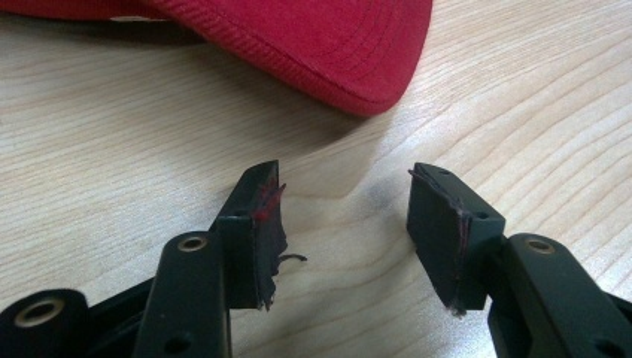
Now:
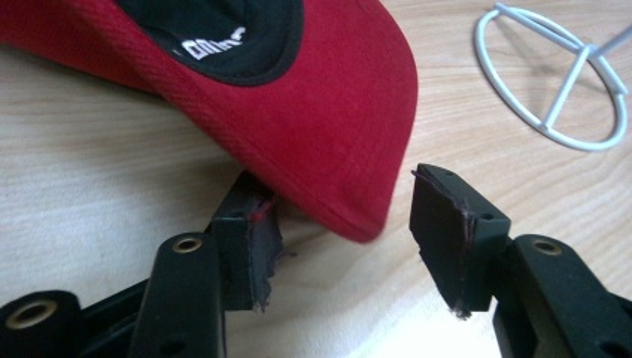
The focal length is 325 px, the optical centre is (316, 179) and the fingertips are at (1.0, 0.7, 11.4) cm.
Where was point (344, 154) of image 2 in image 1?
[337, 45]
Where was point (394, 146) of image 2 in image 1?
[403, 52]
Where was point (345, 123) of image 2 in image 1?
[339, 17]
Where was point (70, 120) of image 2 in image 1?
[68, 73]
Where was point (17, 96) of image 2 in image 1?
[21, 62]
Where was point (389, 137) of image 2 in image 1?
[399, 36]
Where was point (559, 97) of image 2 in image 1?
out of view
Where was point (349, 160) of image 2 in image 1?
[344, 50]
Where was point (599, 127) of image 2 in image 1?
out of view
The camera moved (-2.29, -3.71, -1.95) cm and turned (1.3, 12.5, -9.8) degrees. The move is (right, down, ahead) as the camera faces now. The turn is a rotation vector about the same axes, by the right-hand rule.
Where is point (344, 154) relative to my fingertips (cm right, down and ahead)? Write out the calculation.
Same point in image 1: (337, 45)
Lens distortion: small
Corrected for the turn = (337, 45) rotated by (-1.3, -12.5, 9.8) degrees = (288, 53)
Parallax in y = 53 - 154 = -101 px
Pixels from centre = 53 - 179 = -126 px
Depth = (focal length * move down - pixels from centre * move ahead) / parallax = (325 * (-3.71) - (-126) * (-1.95)) / (-101) = (-1205.75 - 245.7) / (-101) = -1451.45 / (-101) = 14.4 cm
Right of the camera = (x - centre x) * depth / focal length = (344 - 316) * 14.4 / 325 = 1.2 cm
Down from the camera = (y - centre y) * depth / focal length = (154 - 179) * 14.4 / 325 = -1.1 cm
Offset = (right, down, depth) - fingertips = (1.2, -1.1, 14.4) - (1.0, 0.7, 11.4) = (0.2, -1.8, 3.0) cm
If I closed now, would that point be between the fingertips? no
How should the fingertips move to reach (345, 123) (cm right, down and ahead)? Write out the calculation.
Same point in image 1: (339, 17)
Lens distortion: small
Corrected for the turn = (339, 17) rotated by (-1.3, -12.5, 9.8) degrees = (295, 26)
Parallax in y = 26 - 123 = -97 px
Pixels from centre = 26 - 179 = -153 px
Depth = (focal length * move down - pixels from centre * move ahead) / parallax = (325 * (-3.71) - (-153) * (-1.95)) / (-97) = (-1205.75 - 298.35) / (-97) = -1504.1 / (-97) = 15.5 cm
Right of the camera = (x - centre x) * depth / focal length = (345 - 316) * 15.5 / 325 = 1.4 cm
Down from the camera = (y - centre y) * depth / focal length = (123 - 179) * 15.5 / 325 = -2.7 cm
Offset = (right, down, depth) - fingertips = (1.4, -2.7, 15.5) - (1.0, 0.7, 11.4) = (0.4, -3.4, 4.1) cm
If I closed now, would that point be between the fingertips? no
